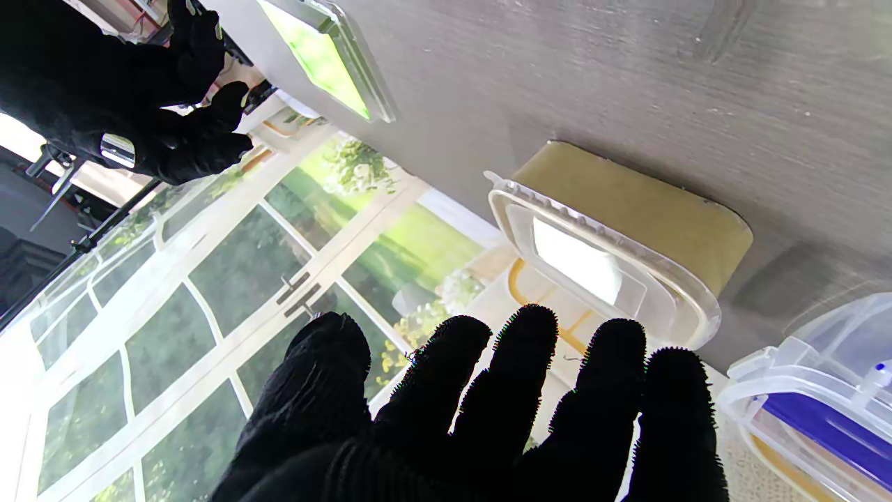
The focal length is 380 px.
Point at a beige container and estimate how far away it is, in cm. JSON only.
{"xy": [639, 245], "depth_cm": 21.1}
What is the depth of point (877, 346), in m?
0.163
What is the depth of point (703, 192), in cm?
21.5
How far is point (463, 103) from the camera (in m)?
0.333
